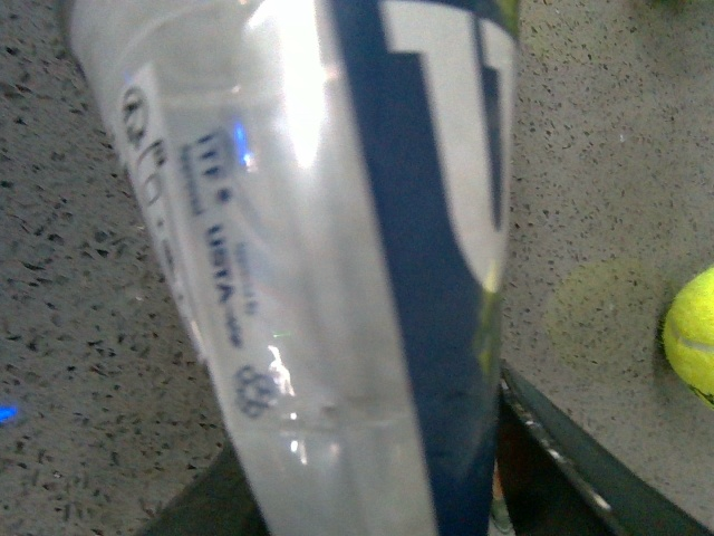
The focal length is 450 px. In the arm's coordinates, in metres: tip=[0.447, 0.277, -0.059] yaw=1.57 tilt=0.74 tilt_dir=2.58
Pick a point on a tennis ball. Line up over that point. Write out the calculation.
Tennis ball: pixel (687, 334)
Where the gripper would land: (338, 359)
Gap right in the picture ≈ 0.150 m
Gap up in the picture ≈ 0.006 m
Picture right, in the arm's axes = (cos(yaw), sin(yaw)) = (cos(1.57), sin(1.57)) = (0.001, 1.000)
Picture up, in the arm's axes = (-sin(yaw), cos(yaw)) = (-1.000, 0.001)
Move = gap right × picture right + gap up × picture up = 0.150 × (0.001, 1.000) + 0.006 × (-1.000, 0.001) = (-0.006, 0.150) m
Goal = tip + move = (0.447, 0.277) + (-0.006, 0.150) = (0.441, 0.427) m
Length of the move = √((-0.006)² + 0.150²) = 0.150 m
Lined up already (within 0.02 m)? 0.150 ≥ 0.02, so no
